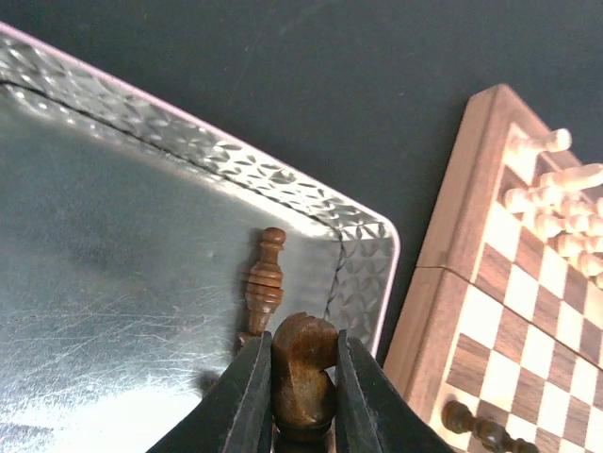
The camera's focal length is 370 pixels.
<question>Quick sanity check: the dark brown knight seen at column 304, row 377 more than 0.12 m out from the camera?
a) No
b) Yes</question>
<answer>a</answer>
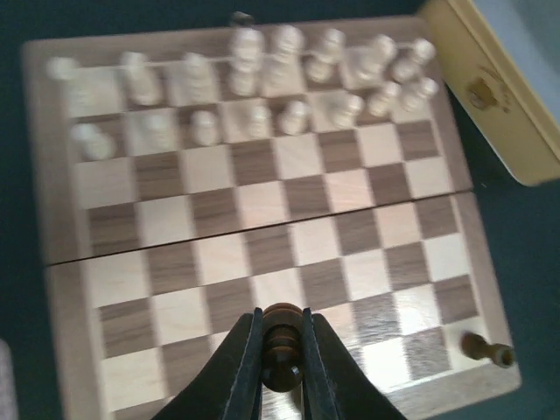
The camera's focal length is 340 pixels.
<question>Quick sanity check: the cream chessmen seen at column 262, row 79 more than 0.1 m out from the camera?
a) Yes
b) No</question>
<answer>a</answer>
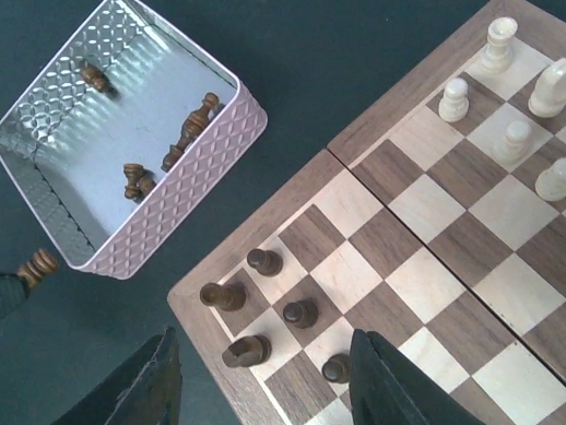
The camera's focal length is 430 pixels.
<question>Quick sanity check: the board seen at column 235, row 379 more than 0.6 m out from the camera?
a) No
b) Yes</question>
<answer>a</answer>
